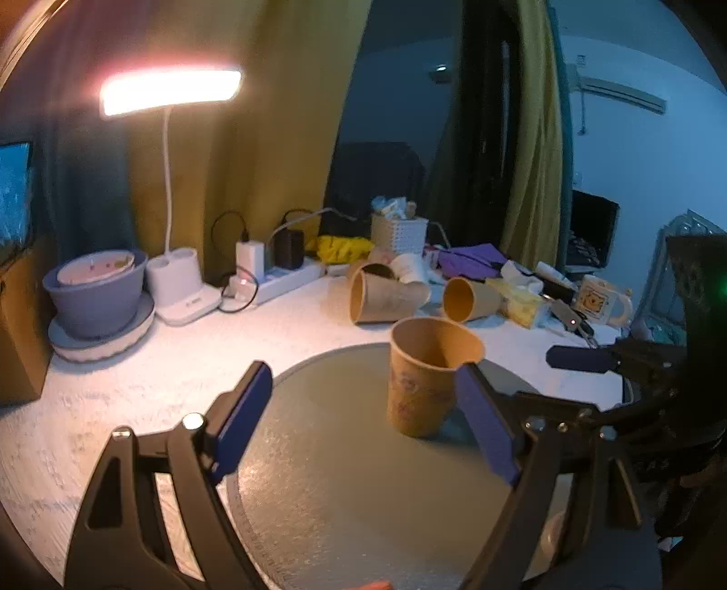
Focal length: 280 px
nearest pick (the spot at pixel [280, 364], the mat at [355, 490]): the mat at [355, 490]
depth offset the spot at pixel [220, 246] relative to the spot at pixel [413, 326]: 190 millimetres
3D distance between the mat at [355, 490] and the spot at pixel [413, 326]: 135 millimetres
camera depth of the spot at pixel [161, 278]: 312 millimetres
measured depth of the spot at pixel [327, 352]: 312 millimetres
the spot at pixel [235, 149] range from camera: 378 millimetres
